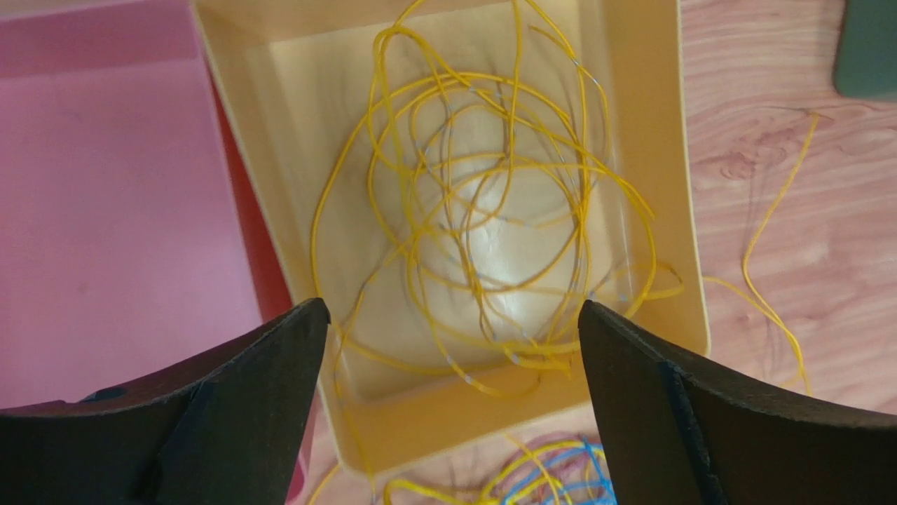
1. How distant is the yellow tray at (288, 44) from the gripper fingertips?
About 6.0 inches straight-line.
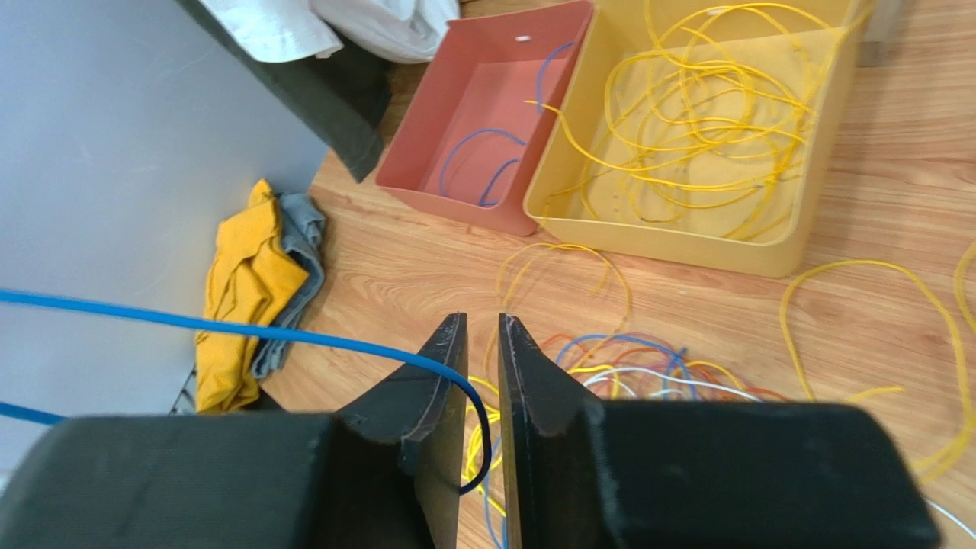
2. How distant is the yellow bin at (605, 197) from the gripper fingertips?
About 11.3 inches straight-line.
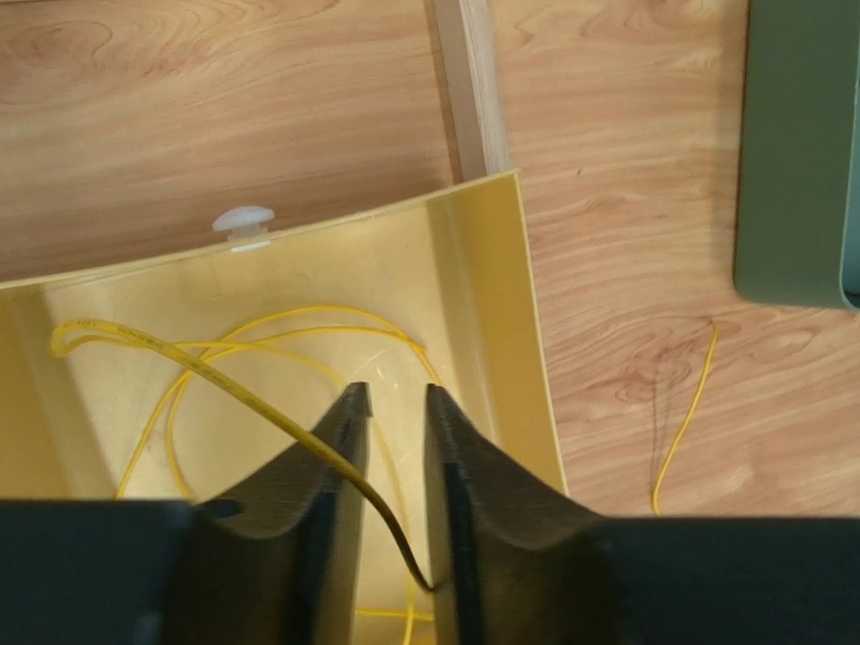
3. How distant is the green tray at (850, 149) from the gripper fingertips?
About 9.1 inches straight-line.
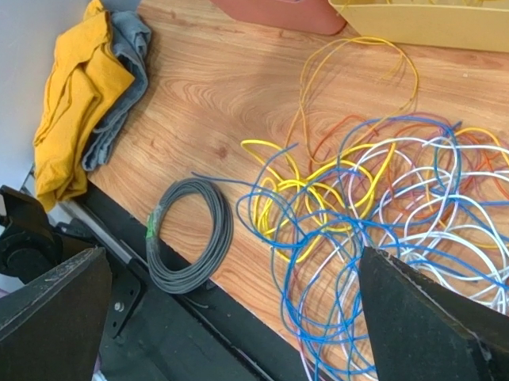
4. How distant is the yellow bin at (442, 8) from the gripper fingertips?
About 11.4 inches straight-line.
